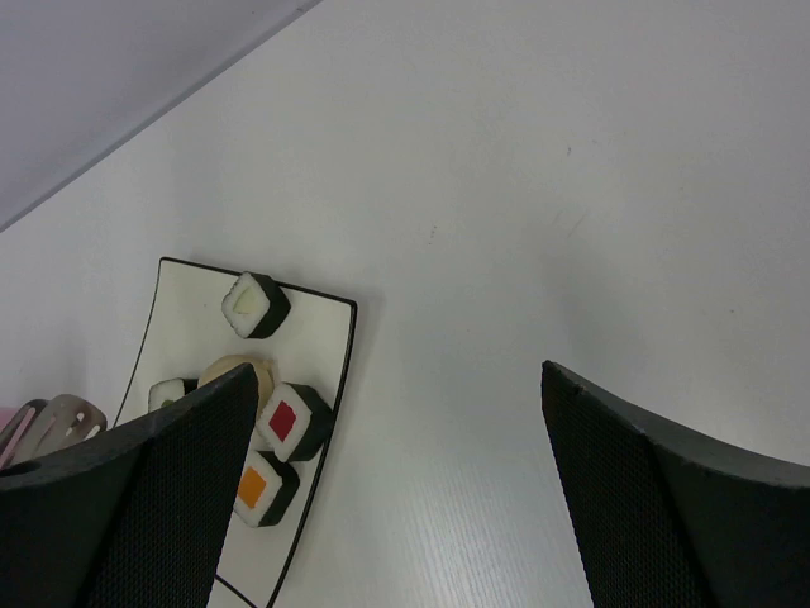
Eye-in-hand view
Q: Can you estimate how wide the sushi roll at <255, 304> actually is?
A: 47 mm
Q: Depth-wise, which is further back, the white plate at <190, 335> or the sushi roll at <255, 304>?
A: the white plate
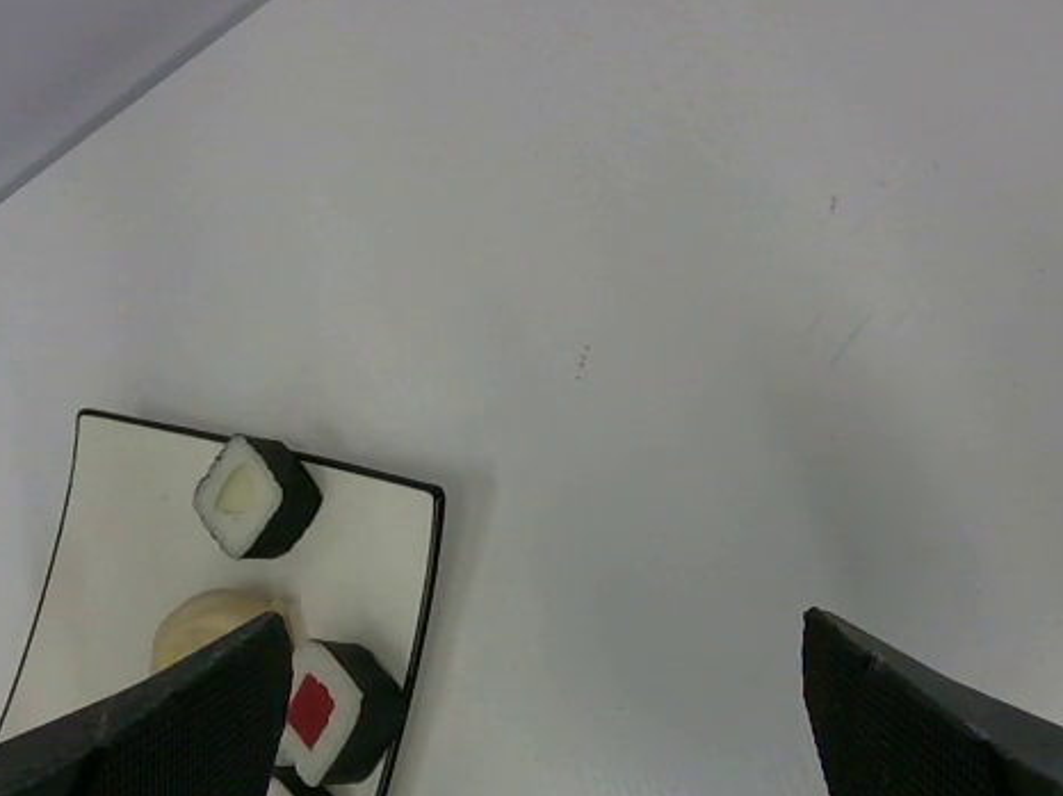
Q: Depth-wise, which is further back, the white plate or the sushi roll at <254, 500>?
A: the white plate
